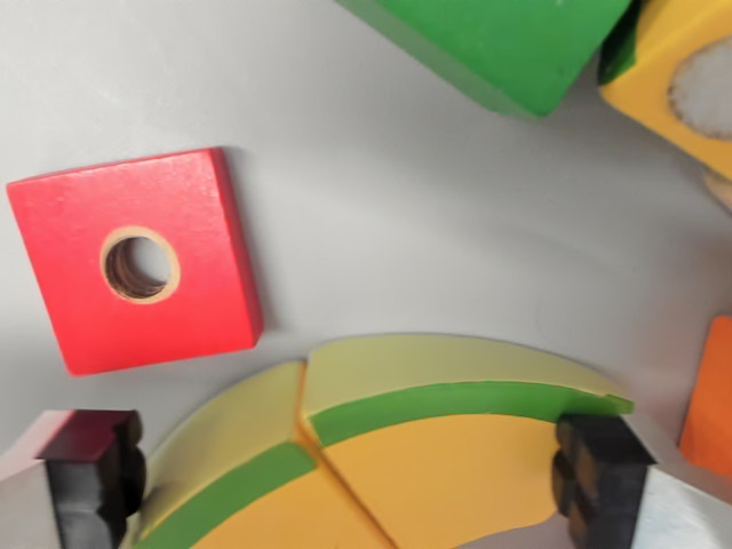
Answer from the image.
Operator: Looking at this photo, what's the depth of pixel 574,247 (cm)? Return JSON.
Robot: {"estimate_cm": 11.1}
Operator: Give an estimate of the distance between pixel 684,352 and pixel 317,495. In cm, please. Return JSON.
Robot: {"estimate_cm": 7.4}
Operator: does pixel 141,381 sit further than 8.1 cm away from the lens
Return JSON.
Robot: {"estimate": true}
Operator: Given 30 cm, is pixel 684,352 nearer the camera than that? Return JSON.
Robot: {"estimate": true}
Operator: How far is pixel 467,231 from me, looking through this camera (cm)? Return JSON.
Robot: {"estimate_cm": 10.9}
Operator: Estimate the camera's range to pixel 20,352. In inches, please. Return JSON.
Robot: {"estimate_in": 4.4}
